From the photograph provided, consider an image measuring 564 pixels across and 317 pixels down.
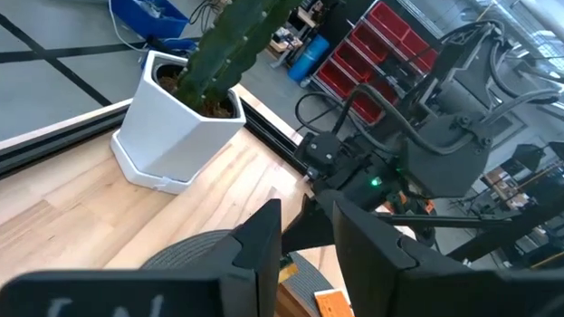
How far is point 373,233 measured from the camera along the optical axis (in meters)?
0.076

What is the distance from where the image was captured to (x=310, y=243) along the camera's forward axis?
31.9 centimetres

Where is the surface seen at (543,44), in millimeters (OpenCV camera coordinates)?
(3521, -1528, 3929)

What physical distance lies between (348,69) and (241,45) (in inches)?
167.61

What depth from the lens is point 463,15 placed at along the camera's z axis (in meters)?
4.075

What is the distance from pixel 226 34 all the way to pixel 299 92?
155.80 inches

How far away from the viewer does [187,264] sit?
34.7cm

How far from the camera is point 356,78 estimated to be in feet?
14.103

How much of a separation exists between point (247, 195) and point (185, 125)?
217 millimetres

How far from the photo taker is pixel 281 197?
0.572 m

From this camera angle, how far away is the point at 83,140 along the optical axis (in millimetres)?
374

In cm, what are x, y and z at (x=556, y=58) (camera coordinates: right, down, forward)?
(372.9, -135.9, 396.8)

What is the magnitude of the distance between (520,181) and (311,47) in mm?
3734

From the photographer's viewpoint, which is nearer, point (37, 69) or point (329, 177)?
point (329, 177)

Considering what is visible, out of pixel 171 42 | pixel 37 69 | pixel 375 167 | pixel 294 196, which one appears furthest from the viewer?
pixel 171 42

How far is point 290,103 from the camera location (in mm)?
3624

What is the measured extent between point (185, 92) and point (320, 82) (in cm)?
423.4

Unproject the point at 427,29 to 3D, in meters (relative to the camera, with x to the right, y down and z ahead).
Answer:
(2.032, -1.797, 4.075)

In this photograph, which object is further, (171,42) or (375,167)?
(171,42)

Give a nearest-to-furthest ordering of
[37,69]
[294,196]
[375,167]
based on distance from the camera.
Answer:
[375,167]
[294,196]
[37,69]

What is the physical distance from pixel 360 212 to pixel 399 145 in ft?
0.639

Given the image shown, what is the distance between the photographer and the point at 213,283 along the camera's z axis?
3.5 cm
